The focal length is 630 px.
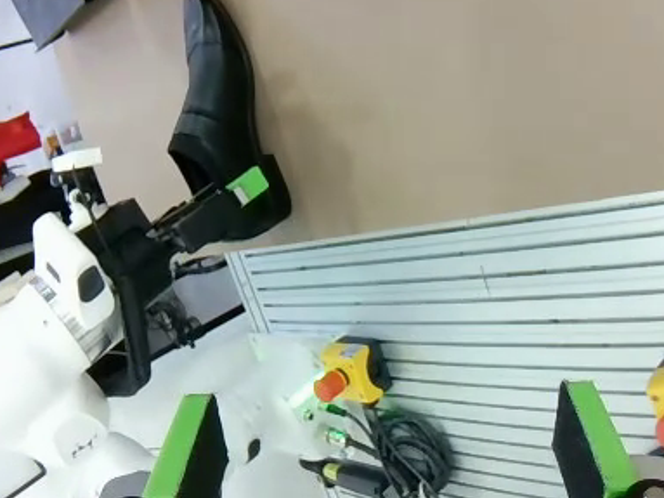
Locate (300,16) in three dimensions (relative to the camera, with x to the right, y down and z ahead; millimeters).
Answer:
(-32, -216, 563)

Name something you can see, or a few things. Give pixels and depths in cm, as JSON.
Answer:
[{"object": "stand", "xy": [40, 14], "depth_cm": 79.5}, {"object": "slatted metal rail", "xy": [571, 281], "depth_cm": 63.0}]

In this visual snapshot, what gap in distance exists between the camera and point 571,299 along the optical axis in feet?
2.095

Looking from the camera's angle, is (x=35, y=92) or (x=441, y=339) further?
(x=35, y=92)

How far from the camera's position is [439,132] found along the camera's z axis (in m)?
0.508

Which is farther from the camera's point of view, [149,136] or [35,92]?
[35,92]

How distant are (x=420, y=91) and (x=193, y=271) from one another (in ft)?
8.176

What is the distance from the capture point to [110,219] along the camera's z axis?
0.513 m

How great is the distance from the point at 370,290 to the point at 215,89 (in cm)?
37.0

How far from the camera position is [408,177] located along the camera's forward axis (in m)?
0.550

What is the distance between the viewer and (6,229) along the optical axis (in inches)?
71.38

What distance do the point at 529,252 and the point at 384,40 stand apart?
28.5 centimetres

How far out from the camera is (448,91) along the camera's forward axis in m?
0.485

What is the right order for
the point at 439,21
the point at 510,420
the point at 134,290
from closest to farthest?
1. the point at 439,21
2. the point at 134,290
3. the point at 510,420

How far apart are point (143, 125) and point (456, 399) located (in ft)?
1.872

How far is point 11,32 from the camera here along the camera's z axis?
3.673 meters

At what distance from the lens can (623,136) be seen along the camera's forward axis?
1.303 feet

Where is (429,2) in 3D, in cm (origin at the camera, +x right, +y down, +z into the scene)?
(7.4, -19.2, 46.3)
